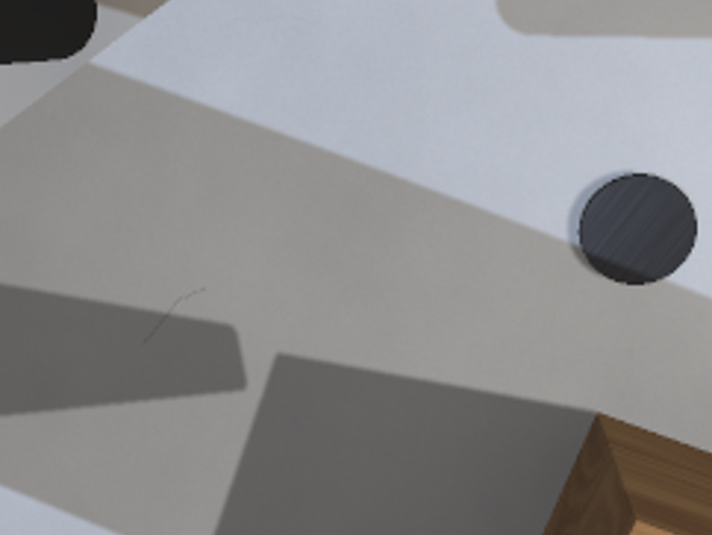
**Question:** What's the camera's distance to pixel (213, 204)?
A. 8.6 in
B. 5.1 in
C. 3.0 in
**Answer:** A.

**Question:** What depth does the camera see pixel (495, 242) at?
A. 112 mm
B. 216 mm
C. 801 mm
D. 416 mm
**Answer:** B.

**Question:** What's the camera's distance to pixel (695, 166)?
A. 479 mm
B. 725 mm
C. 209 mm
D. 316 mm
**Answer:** C.

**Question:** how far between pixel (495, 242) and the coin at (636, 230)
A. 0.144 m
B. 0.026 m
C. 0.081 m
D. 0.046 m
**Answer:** B.

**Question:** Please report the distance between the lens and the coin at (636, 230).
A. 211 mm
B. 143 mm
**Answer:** A.

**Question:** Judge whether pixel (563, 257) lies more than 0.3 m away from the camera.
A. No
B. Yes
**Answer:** A.

